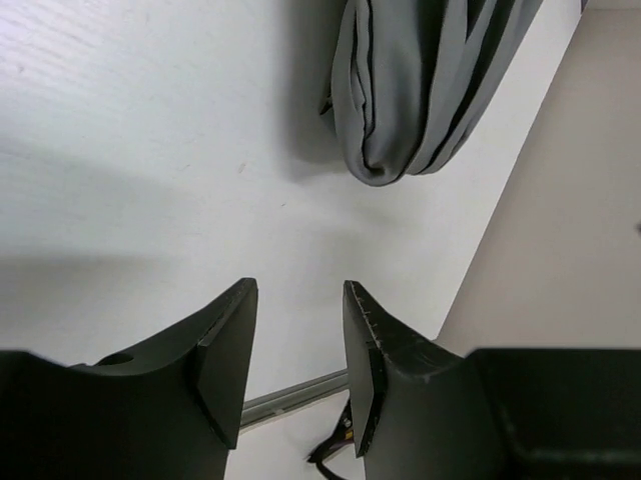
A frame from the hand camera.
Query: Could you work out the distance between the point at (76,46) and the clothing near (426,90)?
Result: About 18.0 cm.
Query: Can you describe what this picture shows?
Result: A gripper with two black fingers is above a white surface, with a folded grey cloth item near the top and a dark cable-like object near the bottom.
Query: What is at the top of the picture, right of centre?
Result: It is a piece of folded dark grey fabric.
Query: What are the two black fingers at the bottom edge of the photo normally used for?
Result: Gripping and picking up objects
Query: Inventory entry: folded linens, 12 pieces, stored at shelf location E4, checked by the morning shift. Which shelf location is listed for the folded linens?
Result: The folded linens are listed at shelf location E4.
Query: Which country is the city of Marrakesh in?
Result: Marrakesh is in Morocco.
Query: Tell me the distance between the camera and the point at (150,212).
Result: About 21.3 cm.
